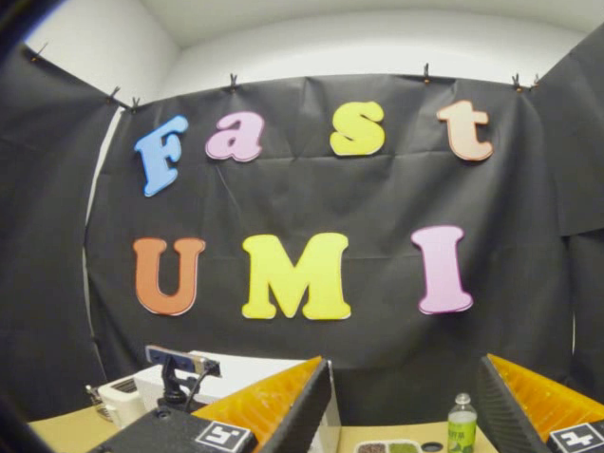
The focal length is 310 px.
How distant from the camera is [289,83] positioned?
3.703 ft

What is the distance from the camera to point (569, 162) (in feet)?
2.180

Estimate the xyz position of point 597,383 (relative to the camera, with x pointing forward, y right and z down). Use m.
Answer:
(0.428, 0.784, 0.522)

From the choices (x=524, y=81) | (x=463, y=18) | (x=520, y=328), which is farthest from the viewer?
(x=463, y=18)

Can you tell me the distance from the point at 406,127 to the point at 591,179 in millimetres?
653

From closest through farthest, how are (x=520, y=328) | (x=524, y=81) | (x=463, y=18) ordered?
1. (x=520, y=328)
2. (x=524, y=81)
3. (x=463, y=18)

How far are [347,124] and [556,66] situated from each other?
0.847 metres

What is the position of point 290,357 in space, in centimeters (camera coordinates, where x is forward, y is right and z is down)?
(87.9, -6.2, 45.8)

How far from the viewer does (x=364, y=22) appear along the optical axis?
1287 mm

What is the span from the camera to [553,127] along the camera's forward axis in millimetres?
742

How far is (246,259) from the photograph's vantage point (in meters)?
0.992

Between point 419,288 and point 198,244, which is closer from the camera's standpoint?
point 419,288

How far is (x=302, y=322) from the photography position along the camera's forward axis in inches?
35.39

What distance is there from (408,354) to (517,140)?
36.15 inches

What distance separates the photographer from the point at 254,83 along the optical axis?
3.809ft

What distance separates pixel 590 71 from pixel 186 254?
1515 mm

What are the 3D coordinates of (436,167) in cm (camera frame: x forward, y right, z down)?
(89.6, 42.3, -22.3)

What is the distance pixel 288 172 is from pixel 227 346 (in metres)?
0.683

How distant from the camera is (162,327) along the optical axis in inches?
37.34

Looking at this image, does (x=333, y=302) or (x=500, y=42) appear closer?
(x=333, y=302)

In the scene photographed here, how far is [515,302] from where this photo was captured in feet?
2.414

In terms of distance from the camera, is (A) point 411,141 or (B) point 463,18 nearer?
(A) point 411,141

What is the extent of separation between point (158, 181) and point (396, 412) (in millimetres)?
1234
